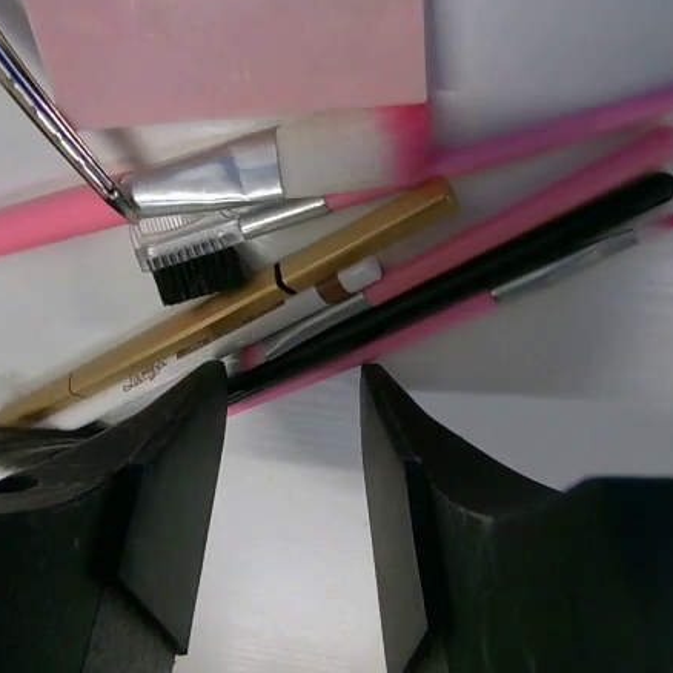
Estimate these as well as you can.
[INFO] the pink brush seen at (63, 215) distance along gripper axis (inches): 0.9
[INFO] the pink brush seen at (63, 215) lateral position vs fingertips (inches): left 2.1
